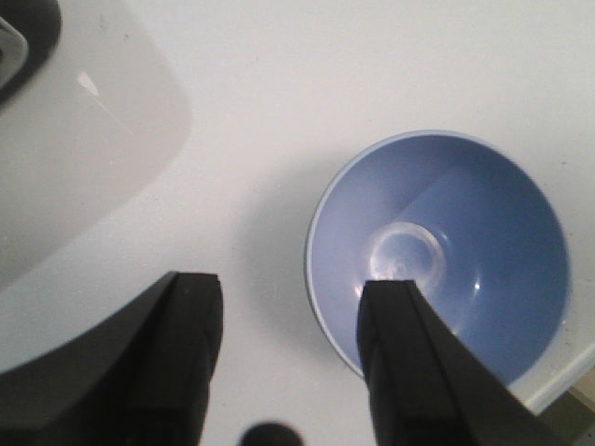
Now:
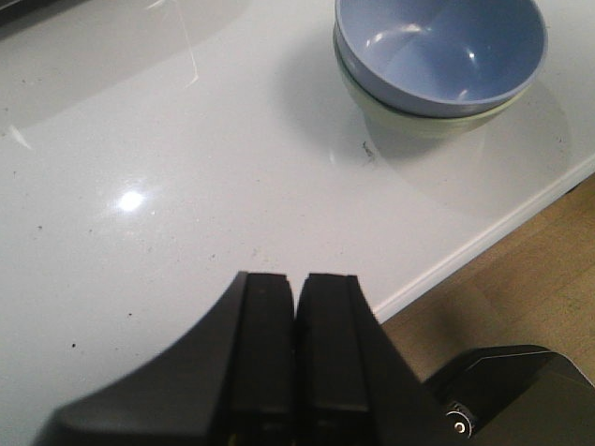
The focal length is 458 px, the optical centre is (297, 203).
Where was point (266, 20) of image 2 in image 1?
[216, 163]
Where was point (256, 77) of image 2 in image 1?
[210, 255]
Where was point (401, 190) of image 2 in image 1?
hidden
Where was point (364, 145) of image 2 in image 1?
hidden
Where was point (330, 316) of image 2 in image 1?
on the gripper
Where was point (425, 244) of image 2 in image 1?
out of view
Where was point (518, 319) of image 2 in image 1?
hidden
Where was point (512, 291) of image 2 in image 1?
hidden
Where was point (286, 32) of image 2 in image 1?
[242, 182]
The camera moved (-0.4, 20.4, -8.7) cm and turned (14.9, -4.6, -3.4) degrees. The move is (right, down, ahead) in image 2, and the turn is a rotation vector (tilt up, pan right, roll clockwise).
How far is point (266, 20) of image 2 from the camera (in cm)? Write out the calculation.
Same point in image 1: (216, 163)
Lens distortion: small
Without the rotation = (216, 163) rotated by (-14.9, 4.6, 3.4) degrees = (252, 279)
Shift in y = 279 - 20 = 259 px
Pixels from centre = 279 - 203 = 76 px
Depth = (focal length * move down - pixels from centre * move ahead) / shift = (458 * 20.4 - 76 * (-8.7)) / 259 = (9343.2 - (-661.2)) / 259 = 10004.4 / 259 = 38.6 cm
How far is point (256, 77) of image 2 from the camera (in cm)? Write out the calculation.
Same point in image 1: (210, 255)
Lens distortion: small
Without the rotation = (210, 255) rotated by (-14.9, 4.6, 3.4) degrees = (237, 376)
Shift in y = 376 - 77 = 299 px
Pixels from centre = 376 - 203 = 173 px
Depth = (focal length * move down - pixels from centre * move ahead) / shift = (458 * 20.4 - 173 * (-8.7)) / 299 = (9343.2 - (-1505.1)) / 299 = 10848.3 / 299 = 36.3 cm
